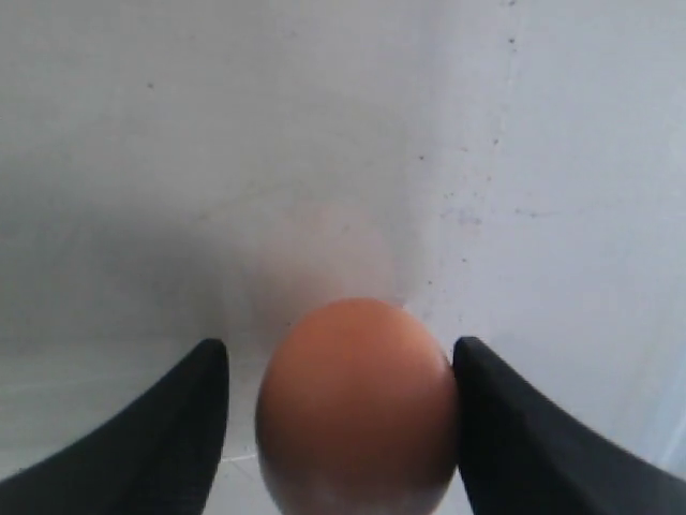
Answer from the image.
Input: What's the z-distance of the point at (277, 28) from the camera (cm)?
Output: About 10 centimeters from the camera.
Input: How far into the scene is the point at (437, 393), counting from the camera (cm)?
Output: Depth: 10 centimeters.
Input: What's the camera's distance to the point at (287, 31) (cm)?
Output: It's about 10 centimeters away.
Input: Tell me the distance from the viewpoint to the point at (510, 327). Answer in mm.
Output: I'd estimate 143 millimeters.
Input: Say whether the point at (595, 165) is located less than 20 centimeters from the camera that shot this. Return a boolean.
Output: true
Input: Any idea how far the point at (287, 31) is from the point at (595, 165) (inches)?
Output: Looks like 3 inches.
